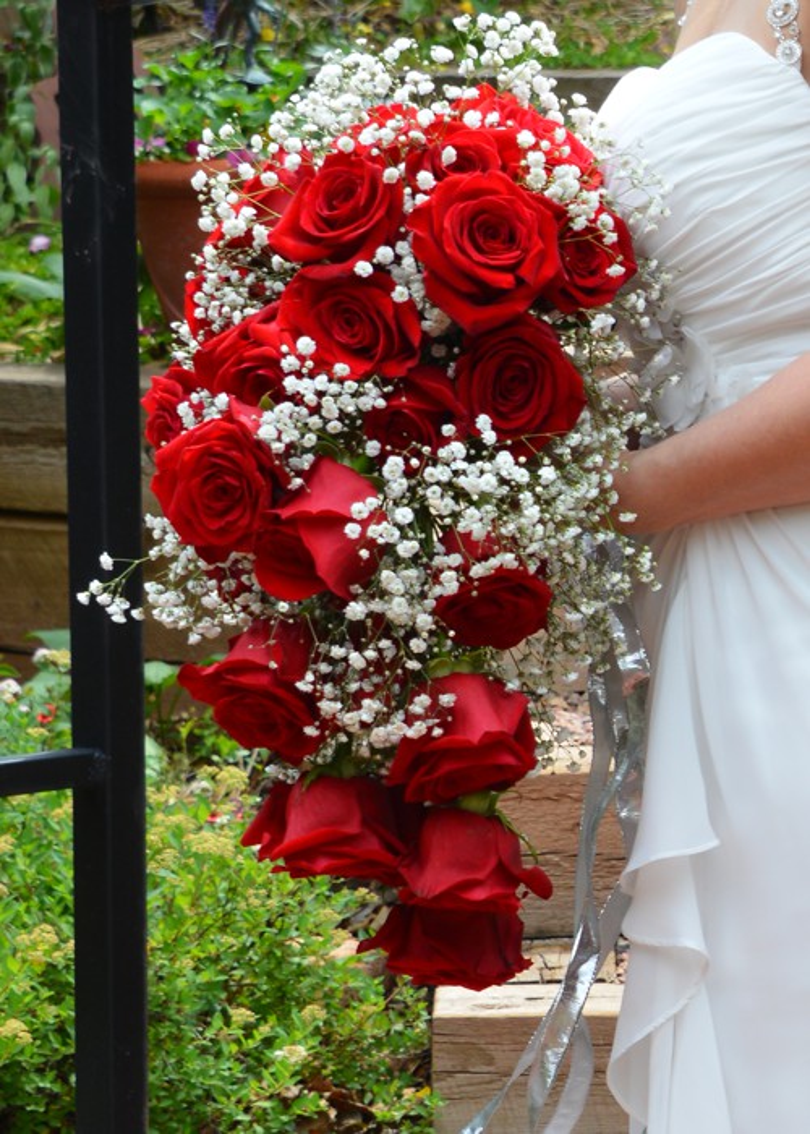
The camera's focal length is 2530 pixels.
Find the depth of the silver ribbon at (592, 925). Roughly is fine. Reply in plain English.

The silver ribbon at (592, 925) sits about 149 cm away.

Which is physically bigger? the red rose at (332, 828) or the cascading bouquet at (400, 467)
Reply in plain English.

bigger is the cascading bouquet

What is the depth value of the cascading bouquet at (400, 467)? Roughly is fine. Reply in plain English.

About 129 cm from the camera.

